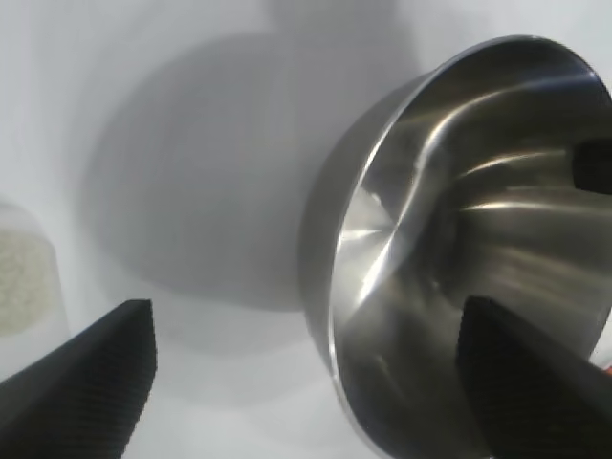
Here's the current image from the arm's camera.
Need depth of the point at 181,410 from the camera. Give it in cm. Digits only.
30.2

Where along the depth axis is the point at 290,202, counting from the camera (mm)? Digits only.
307

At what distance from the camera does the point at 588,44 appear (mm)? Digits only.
415

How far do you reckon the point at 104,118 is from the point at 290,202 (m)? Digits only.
0.115

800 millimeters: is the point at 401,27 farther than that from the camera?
no

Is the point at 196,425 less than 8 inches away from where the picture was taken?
no

